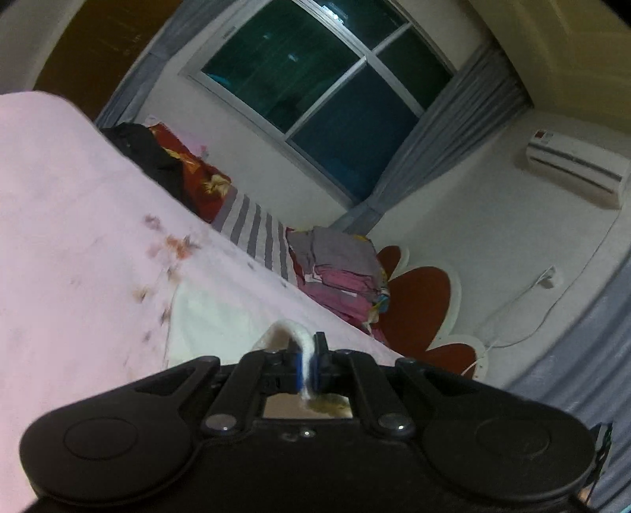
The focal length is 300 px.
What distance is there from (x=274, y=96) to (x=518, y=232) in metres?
1.798

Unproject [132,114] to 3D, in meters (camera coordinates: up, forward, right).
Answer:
(0.999, 1.461, -1.145)

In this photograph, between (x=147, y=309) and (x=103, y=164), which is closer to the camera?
(x=147, y=309)

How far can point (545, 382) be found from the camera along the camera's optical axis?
0.853 m

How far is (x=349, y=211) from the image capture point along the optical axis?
216.1 centimetres

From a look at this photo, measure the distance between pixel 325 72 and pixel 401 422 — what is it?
6.974 ft

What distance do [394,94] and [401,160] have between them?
1.671ft

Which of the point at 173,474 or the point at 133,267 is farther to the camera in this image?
the point at 133,267

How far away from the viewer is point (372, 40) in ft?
5.193

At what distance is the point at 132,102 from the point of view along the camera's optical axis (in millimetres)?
1387

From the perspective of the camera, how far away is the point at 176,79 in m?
1.478

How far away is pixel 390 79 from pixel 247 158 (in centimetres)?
118.1

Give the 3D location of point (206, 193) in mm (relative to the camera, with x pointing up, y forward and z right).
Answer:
(328, 1210, -450)

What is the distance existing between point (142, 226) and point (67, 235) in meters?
0.150

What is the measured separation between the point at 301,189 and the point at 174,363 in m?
1.857

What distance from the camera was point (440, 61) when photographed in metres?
1.687

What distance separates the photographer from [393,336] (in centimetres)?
169.3

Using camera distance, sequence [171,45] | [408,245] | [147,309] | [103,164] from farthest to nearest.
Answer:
[408,245] > [171,45] > [103,164] > [147,309]

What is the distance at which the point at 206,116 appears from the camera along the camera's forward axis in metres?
1.661

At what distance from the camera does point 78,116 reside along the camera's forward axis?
44.7cm

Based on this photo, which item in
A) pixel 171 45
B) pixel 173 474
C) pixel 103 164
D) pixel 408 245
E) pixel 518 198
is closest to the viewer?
pixel 173 474

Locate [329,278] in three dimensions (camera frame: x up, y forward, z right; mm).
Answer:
(-52, 1613, 112)
